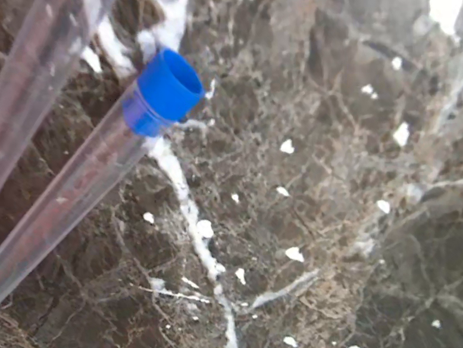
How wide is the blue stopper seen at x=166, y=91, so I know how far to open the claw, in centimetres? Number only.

1.5

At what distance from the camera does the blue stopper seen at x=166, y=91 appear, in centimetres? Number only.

10.6

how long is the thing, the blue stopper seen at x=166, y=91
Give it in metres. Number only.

0.024

